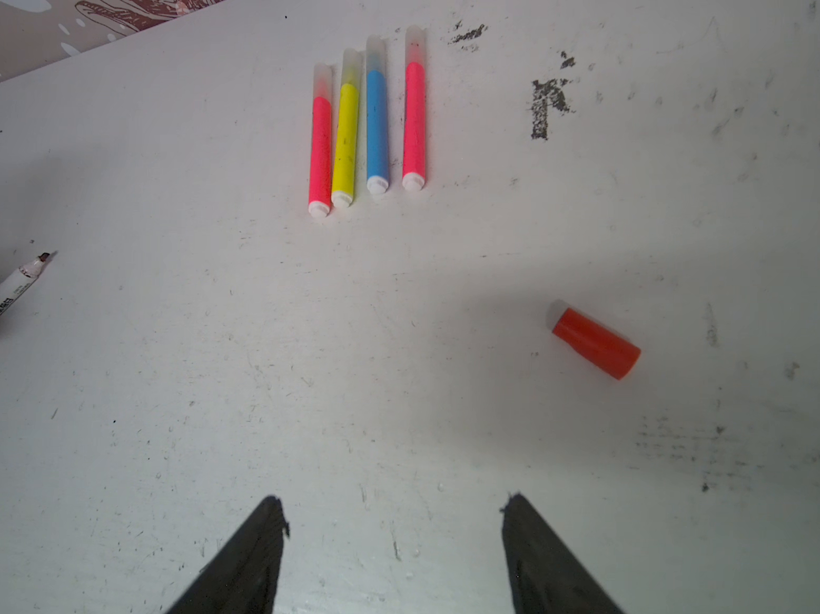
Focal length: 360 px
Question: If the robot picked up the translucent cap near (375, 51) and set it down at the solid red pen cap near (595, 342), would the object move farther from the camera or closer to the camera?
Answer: Closer.

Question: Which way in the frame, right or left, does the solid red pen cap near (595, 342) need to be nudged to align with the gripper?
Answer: Left.

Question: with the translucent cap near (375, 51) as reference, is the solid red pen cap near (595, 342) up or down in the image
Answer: Down.

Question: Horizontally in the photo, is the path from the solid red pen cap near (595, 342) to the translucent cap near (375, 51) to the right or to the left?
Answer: Left.

